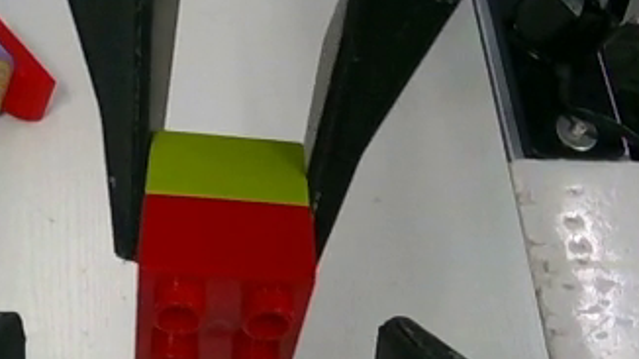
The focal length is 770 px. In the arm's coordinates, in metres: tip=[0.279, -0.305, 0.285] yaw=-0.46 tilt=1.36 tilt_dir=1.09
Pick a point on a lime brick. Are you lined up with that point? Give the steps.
Lime brick: pixel (193, 165)
Going straight down, the gripper lands at: (193, 333)
Gap right in the picture: about -0.002 m
Gap up in the picture: about 0.029 m
Picture right, in the arm's axes = (cos(yaw), sin(yaw)) = (cos(-0.46), sin(-0.46)) = (0.896, -0.444)
Picture up, in the arm's axes = (-sin(yaw), cos(yaw)) = (0.444, 0.896)
Move = gap right * picture right + gap up * picture up = -0.002 * (0.896, -0.444) + 0.029 * (0.444, 0.896) = (0.011, 0.027) m
New position = tip + move = (0.279, -0.305) + (0.011, 0.027) = (0.290, -0.278) m
Distance to move = sqrt(0.011^2 + 0.027^2) = 0.029 m
Lined up (within 0.02 m)? 0.029 >= 0.02, so no
